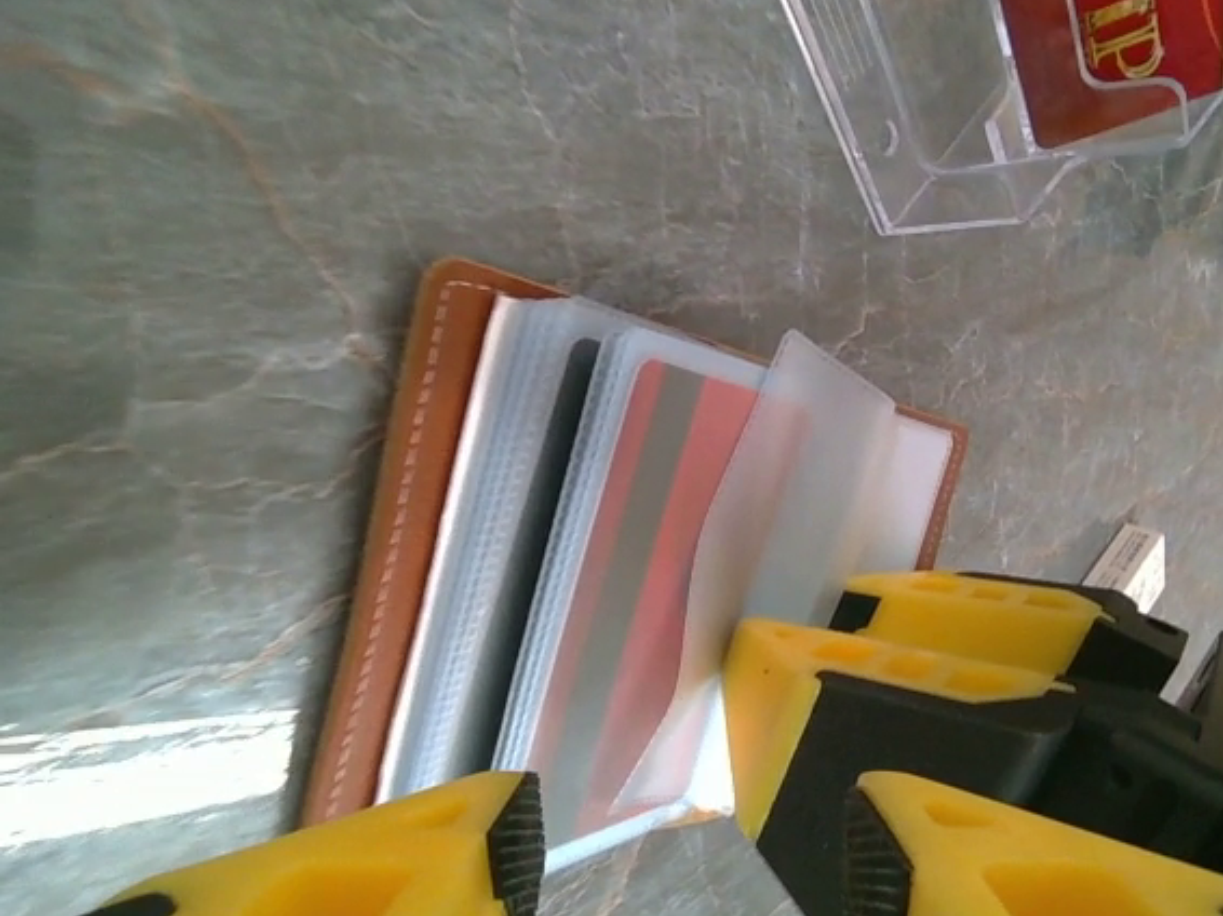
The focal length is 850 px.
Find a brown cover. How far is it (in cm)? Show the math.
Pixel: (459, 288)
Endpoints: (307, 788), (496, 271)
Apparent size = sqrt((496 - 307)^2 + (788 - 271)^2) = 550 px
Real size: about 8.5 cm
Depth = focal length * real size / apparent size = 850 * 8.5 / 550 = 13.1 cm
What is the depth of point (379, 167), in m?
0.12
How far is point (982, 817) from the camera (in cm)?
7.7
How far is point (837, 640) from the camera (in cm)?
15.6
